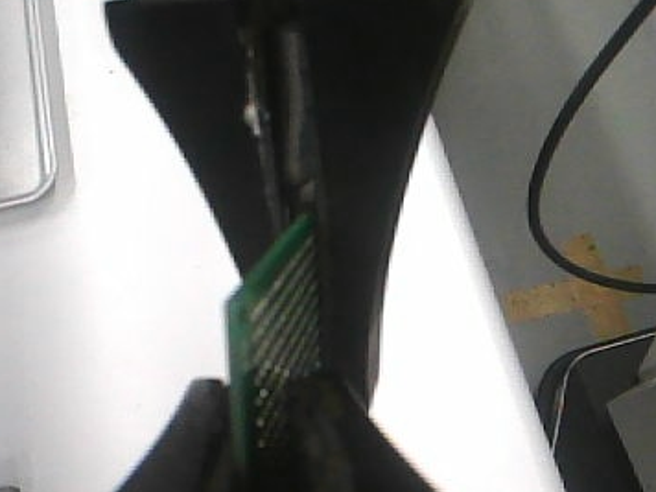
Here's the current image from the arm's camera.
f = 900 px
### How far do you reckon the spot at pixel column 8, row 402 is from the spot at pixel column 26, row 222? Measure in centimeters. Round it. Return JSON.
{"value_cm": 9}

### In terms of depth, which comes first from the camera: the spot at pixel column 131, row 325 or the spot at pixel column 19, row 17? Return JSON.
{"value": "spot at pixel column 131, row 325"}

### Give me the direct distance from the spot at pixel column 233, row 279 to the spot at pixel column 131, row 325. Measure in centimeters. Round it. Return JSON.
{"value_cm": 5}

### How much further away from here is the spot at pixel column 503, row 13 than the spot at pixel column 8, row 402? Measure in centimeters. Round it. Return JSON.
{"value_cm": 97}

